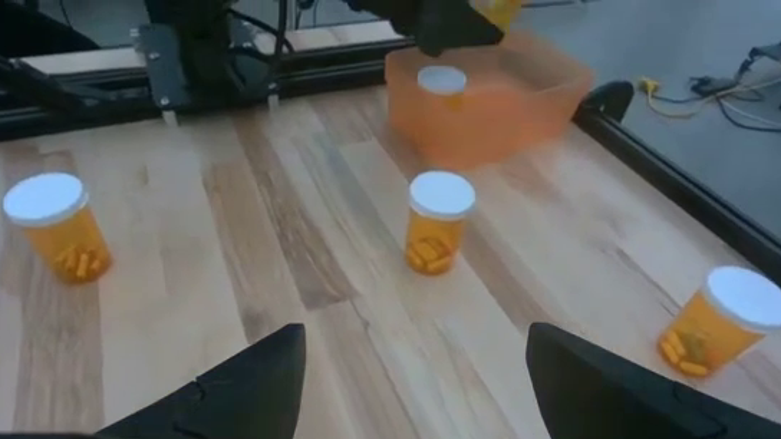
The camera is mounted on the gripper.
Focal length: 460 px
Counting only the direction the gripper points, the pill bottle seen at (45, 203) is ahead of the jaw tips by 18.5cm.
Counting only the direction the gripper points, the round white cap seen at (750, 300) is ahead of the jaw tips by 14.7cm.
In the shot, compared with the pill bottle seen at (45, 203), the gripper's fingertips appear lower.
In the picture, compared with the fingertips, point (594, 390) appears lower.
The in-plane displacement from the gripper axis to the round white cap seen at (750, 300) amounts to 20.9cm to the right and 6.0cm down.
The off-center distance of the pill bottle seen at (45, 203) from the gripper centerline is 21.7cm to the left.
